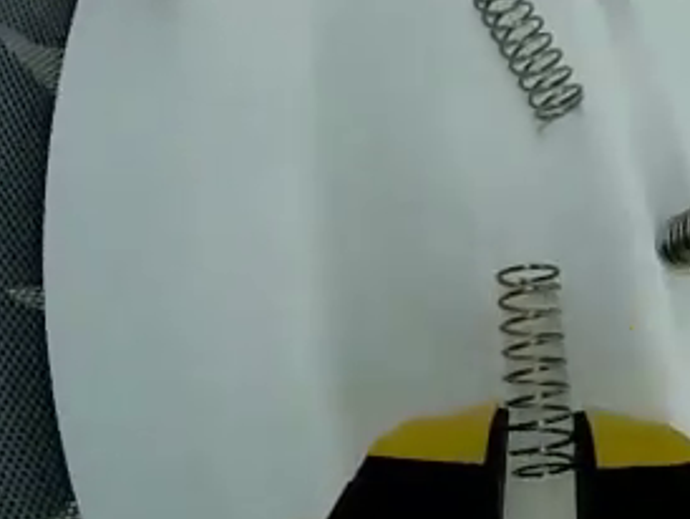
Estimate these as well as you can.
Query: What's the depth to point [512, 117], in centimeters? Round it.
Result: 14 cm.
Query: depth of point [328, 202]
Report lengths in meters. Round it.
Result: 0.16 m.
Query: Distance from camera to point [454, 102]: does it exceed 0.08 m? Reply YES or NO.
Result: YES.
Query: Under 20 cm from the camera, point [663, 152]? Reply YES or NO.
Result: YES.
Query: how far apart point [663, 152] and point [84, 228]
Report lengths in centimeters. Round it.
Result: 21 cm.
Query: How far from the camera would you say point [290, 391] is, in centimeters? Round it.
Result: 16 cm.
